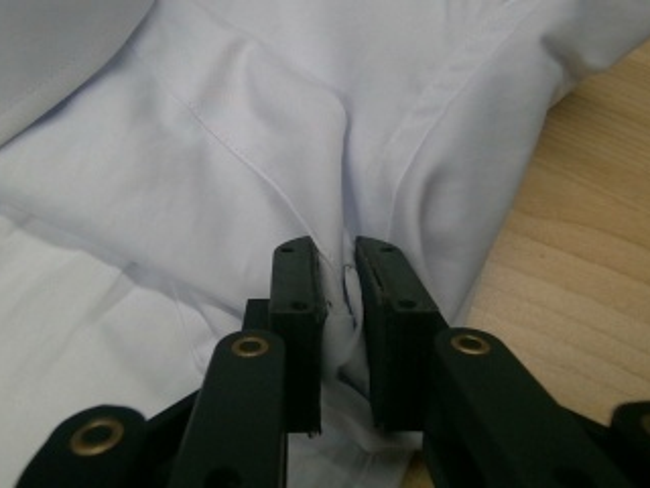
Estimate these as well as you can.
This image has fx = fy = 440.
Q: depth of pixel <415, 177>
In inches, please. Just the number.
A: 4.2
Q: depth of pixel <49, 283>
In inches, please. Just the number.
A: 3.8
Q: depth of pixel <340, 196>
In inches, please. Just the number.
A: 4.2
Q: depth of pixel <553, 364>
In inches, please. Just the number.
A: 4.4
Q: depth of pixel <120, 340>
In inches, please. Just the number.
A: 3.7
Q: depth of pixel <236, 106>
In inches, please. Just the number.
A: 4.9
